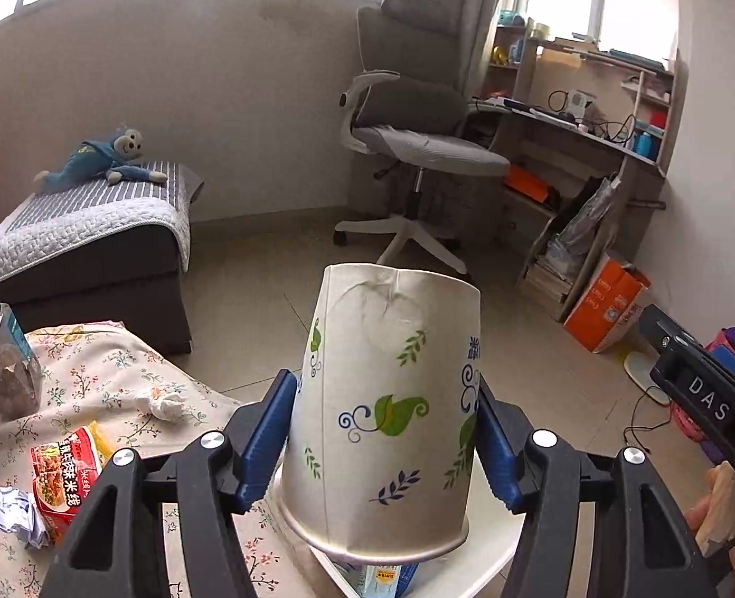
Distance of the dented paper cup at column 386, row 411 from the lens? Use a full sentence. -> Seen from the camera, the dented paper cup at column 386, row 411 lies at a depth of 8.2 cm.
Distance of the surface at column 424, row 389 from the lens? Use a full sentence. -> Seen from the camera, the surface at column 424, row 389 lies at a depth of 8.4 cm.
Distance of the white tissue wad at column 167, row 405 from the lens? Use a full sentence. -> Seen from the camera, the white tissue wad at column 167, row 405 lies at a depth of 30.1 cm.
Distance of the flowered tablecloth at column 122, row 368 from the lens? Use a full sentence. -> Seen from the camera, the flowered tablecloth at column 122, row 368 lies at a depth of 35.4 cm.
Distance of the surface at column 575, row 486 from the lens? Use a full sentence. -> Seen from the camera, the surface at column 575, row 486 lies at a depth of 5.5 cm.
Distance of the surface at column 211, row 545 from the lens? Use a full sentence. -> Seen from the camera, the surface at column 211, row 545 lies at a depth of 4.3 cm.
Which lies at the greater depth: the surface at column 468, row 343 or the surface at column 560, row 370? Use a full sentence. -> Between the surface at column 468, row 343 and the surface at column 560, row 370, the more distant from the lens is the surface at column 560, row 370.
